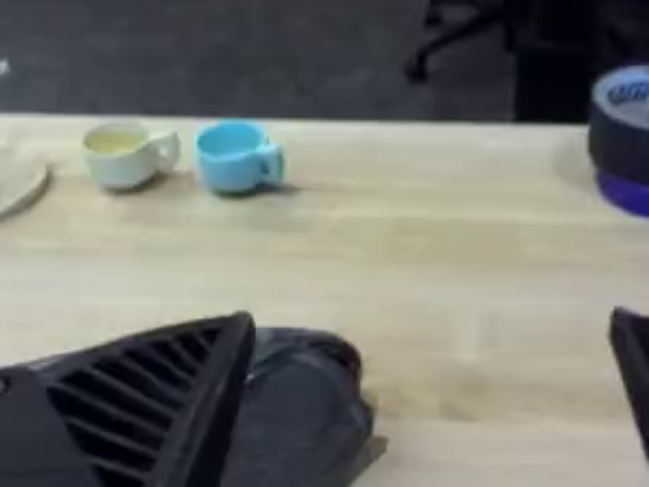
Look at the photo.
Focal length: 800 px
measured depth of the blue cup at <241, 158>: 591 mm
the blue cup at <241, 158> width across: 63 mm
